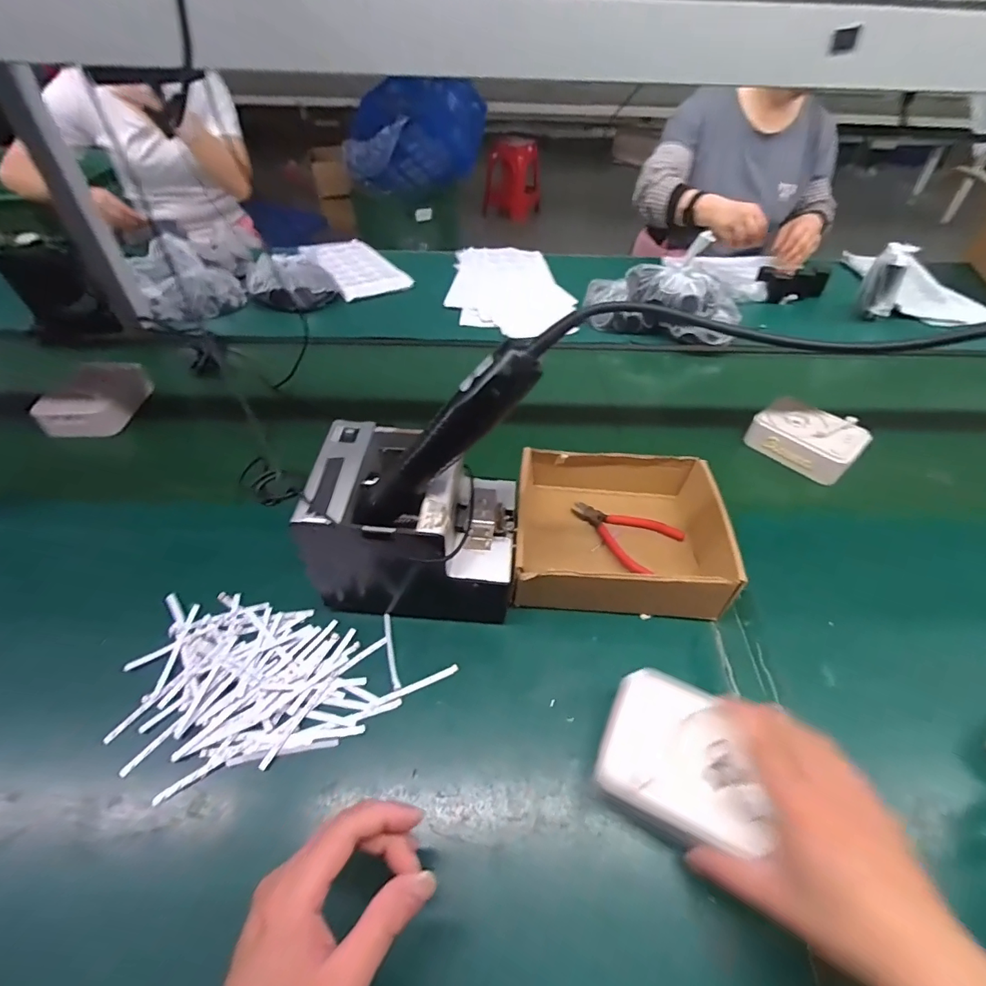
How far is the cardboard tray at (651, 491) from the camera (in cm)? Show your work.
Edge pixels: (513, 563), (744, 563)
Physical size: about 25.2 cm
Size in pixels = 744 - 513 = 231 px
Focal length: about 480 px
Distance from the camera = focal length * physical size / size in pixels = 480 * 25.2 / 231 = 52.4 cm
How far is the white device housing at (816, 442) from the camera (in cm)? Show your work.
Edge pixels: (756, 413), (853, 464)
Physical size: about 15.3 cm
Size in pixels = sqrt((853 - 756)^2 + (464 - 413)^2) = 110 px
Distance from the camera = focal length * physical size / size in pixels = 480 * 15.3 / 110 = 66.8 cm
